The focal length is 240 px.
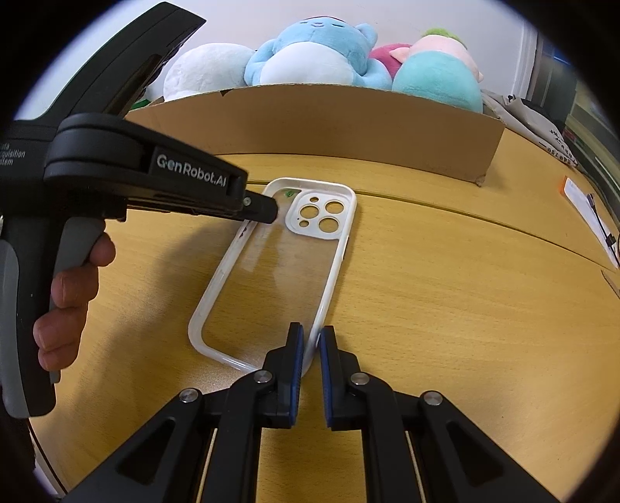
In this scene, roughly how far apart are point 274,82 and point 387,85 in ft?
0.425

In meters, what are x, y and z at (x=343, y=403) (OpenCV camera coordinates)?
(0.010, 0.044, 0.070)

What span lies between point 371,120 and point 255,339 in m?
0.207

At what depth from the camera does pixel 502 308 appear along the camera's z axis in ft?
0.462

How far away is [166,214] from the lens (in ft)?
0.683

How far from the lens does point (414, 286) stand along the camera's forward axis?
156 mm

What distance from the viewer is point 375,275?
0.162 metres

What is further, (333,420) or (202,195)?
(202,195)

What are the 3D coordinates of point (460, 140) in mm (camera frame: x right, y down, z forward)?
(143, -124, 176)

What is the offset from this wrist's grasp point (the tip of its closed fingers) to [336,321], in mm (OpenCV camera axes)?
(14, -4, 17)

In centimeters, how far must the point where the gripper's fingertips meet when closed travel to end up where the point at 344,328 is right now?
2.3

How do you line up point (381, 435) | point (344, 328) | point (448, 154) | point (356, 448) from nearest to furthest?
1. point (381, 435)
2. point (356, 448)
3. point (344, 328)
4. point (448, 154)

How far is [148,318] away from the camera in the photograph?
15.0 cm

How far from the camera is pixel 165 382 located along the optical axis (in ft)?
0.410

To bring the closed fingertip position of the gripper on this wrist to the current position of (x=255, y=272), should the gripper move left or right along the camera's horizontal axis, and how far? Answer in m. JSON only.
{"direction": "left", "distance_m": 0.042}

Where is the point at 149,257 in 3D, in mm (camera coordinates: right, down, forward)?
(-146, -10, 181)

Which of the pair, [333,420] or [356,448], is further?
[356,448]

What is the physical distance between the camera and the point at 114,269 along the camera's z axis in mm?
176

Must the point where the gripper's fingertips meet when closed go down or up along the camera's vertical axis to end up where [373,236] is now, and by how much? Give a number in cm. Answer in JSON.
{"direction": "up", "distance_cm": 6.1}

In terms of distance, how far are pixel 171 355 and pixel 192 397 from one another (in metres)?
0.092

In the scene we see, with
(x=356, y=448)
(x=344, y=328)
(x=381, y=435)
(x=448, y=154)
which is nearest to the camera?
(x=381, y=435)

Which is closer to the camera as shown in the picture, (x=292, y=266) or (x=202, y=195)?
(x=202, y=195)

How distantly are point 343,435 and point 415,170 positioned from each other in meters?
0.248

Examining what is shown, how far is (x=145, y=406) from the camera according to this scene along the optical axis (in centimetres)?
11.4

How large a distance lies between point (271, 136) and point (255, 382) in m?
0.235

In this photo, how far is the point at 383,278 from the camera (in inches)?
6.33

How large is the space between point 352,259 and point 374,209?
2.22 inches
